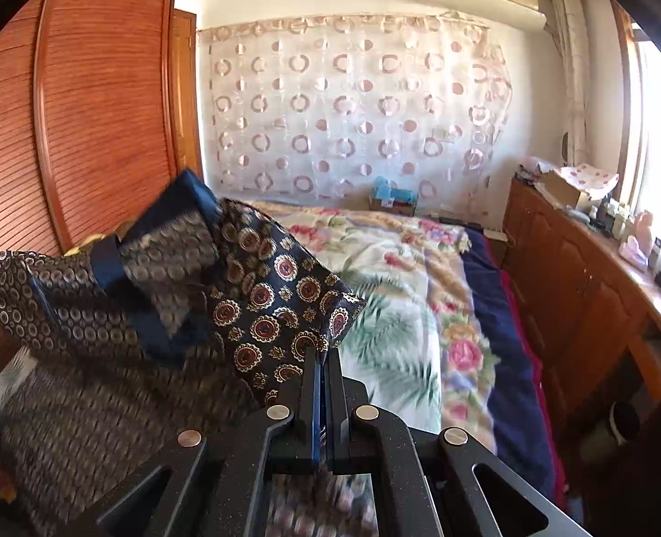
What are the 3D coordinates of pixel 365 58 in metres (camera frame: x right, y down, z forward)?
(0.249, -1.419, 1.575)

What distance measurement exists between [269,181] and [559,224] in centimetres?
199.8

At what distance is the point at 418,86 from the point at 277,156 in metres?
1.15

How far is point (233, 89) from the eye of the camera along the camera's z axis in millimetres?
1834

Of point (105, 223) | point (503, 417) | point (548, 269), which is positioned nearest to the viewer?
point (503, 417)

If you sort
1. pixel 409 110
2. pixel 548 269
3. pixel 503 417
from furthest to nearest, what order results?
pixel 409 110
pixel 548 269
pixel 503 417

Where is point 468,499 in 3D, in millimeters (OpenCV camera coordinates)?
(32, 52, 45)

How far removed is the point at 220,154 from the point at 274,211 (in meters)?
1.13

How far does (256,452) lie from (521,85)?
2.29 meters

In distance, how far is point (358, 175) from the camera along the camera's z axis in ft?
6.60

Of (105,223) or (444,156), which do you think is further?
(444,156)

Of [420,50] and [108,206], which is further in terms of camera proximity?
[420,50]

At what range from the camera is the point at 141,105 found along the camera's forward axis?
0.92 meters

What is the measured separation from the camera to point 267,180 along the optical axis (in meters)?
2.17

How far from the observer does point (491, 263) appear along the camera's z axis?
1.11m

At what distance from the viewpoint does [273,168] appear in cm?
211.7

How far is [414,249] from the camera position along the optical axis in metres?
1.15

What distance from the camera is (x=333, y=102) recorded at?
70.26 inches

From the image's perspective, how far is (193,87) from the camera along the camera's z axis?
179.8 centimetres

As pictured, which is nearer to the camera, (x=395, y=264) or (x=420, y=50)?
(x=395, y=264)

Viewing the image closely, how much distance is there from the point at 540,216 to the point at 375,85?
132.9 centimetres

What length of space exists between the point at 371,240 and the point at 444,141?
1111 mm

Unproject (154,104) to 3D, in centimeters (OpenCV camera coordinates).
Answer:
(-79.6, -77.6, 100.1)
